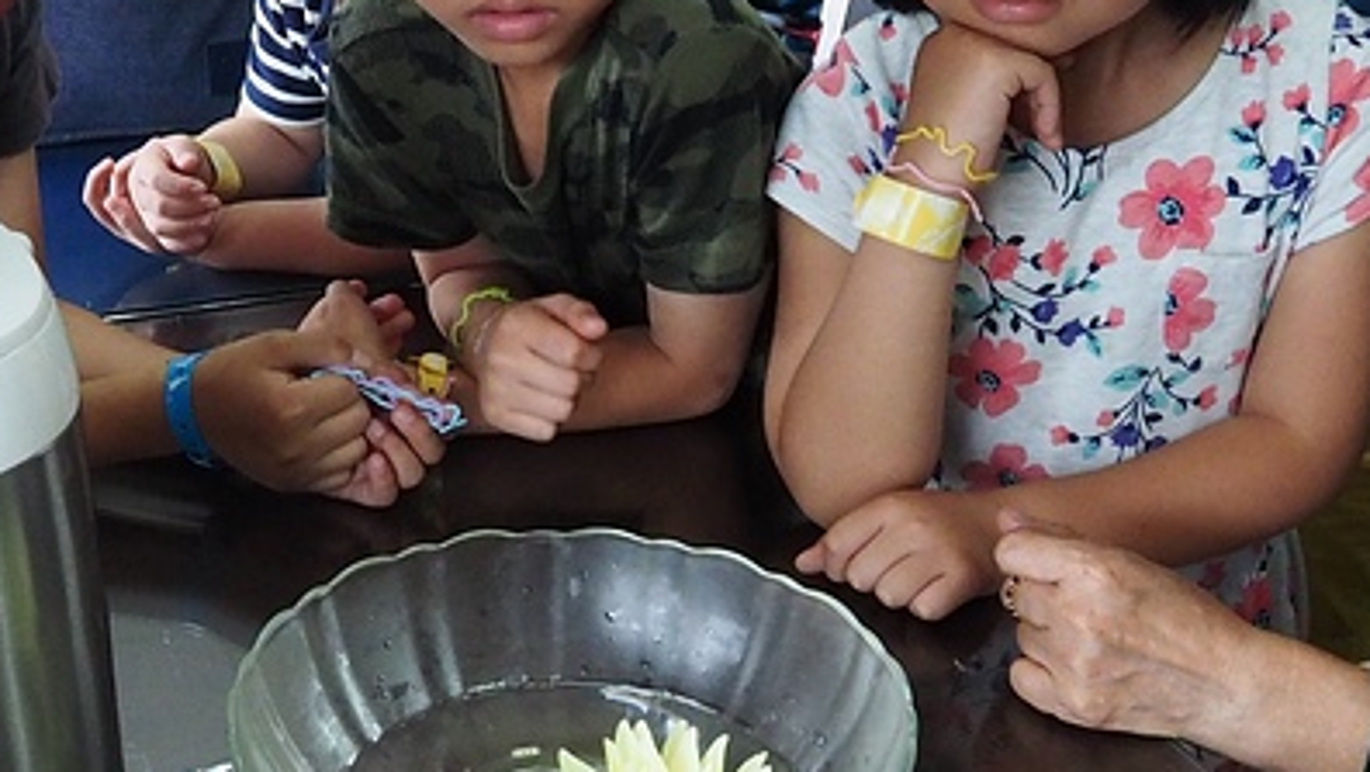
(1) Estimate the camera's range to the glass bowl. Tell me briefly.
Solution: The camera sees the glass bowl at a depth of 94.6 cm.
